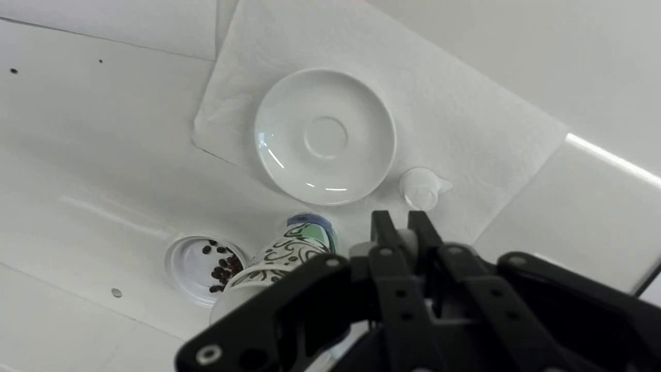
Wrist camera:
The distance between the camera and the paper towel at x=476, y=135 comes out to 313 mm.
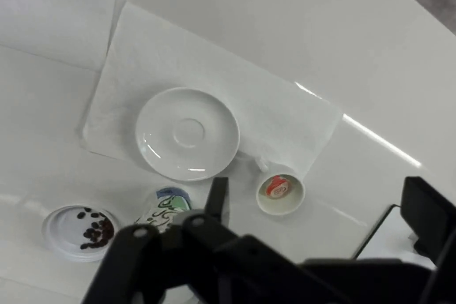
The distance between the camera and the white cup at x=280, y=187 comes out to 414 mm.
